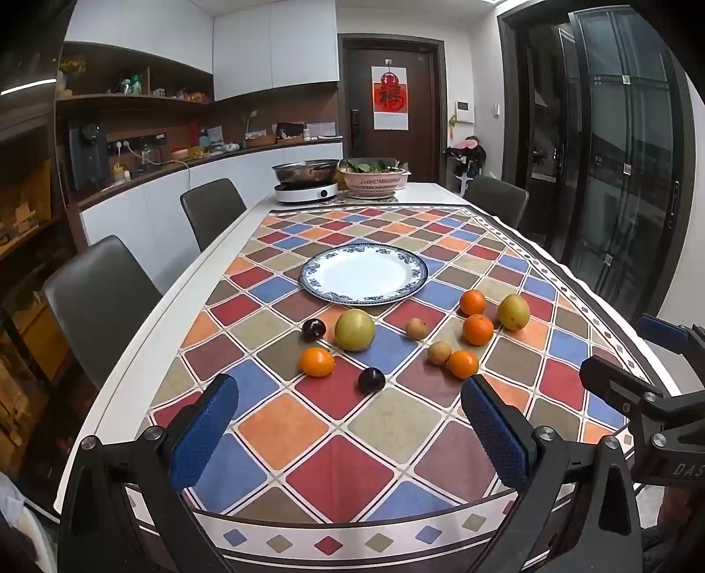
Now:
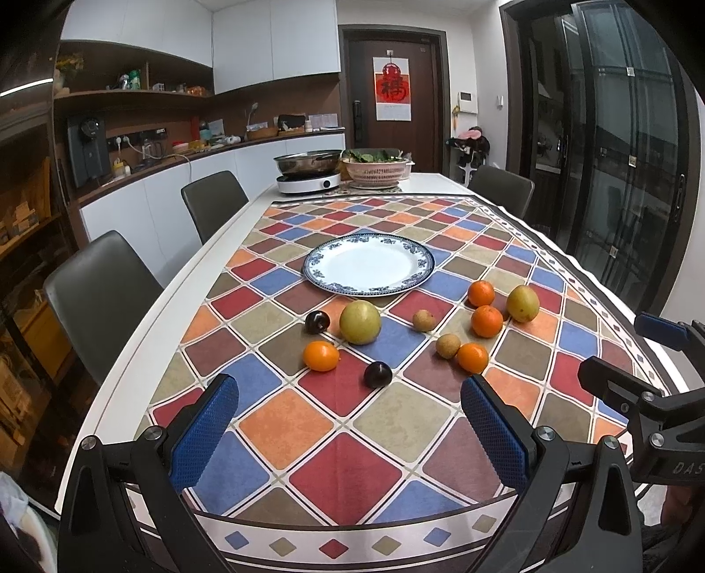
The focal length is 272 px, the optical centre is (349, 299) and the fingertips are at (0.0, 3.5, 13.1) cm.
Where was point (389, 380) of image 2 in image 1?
[383, 385]
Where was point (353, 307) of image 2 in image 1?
[348, 315]
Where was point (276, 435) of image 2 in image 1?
[274, 437]
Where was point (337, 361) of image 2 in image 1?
[333, 367]
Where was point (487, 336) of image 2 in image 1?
[478, 344]
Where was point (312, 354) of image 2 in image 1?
[308, 360]
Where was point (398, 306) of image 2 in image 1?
[392, 314]
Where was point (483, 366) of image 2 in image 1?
[473, 372]
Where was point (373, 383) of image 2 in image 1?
[367, 388]
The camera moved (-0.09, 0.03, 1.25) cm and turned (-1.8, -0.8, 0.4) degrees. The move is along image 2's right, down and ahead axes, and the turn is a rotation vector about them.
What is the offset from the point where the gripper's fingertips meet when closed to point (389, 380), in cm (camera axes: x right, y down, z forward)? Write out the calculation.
Same point in image 1: (383, 385)
Lens distortion: small
With the camera's turn undone = (383, 385) rotated by (1.8, 0.8, -0.4) degrees = (387, 376)
Shift in y = 376 − 380 = -4 px, too small to triangulate
Estimated depth ≈ 25.6 cm
Right of the camera ≈ 4.0 cm
Down from the camera ≈ 7.9 cm
From the fingertips = (right, down, depth) − fingertips = (4.0, 7.9, 25.6) − (0.0, 3.5, 13.1) = (4.0, 4.4, 12.5) cm
Would the fingertips close on that exact spot? no
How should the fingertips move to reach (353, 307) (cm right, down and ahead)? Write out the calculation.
Same point in image 1: (348, 315)
Lens distortion: small
With the camera's turn undone = (348, 315) rotated by (1.8, 0.8, -0.4) degrees = (352, 306)
Shift in x = 352 − 353 = -1 px, too small to triangulate
Estimated depth ≈ 30.2 cm
Right of the camera = (x − centre x) × depth ÷ focal length = (353 − 349) × 30.2 ÷ 272 = 0.4 cm
Down from the camera = (y − centre y) × depth ÷ focal length = (307 − 299) × 30.2 ÷ 272 = 0.9 cm
From the fingertips = (right, down, depth) − fingertips = (0.4, 0.9, 30.2) − (0.0, 3.5, 13.1) = (0.4, -2.6, 17.1) cm
Would the fingertips close on that exact spot? no
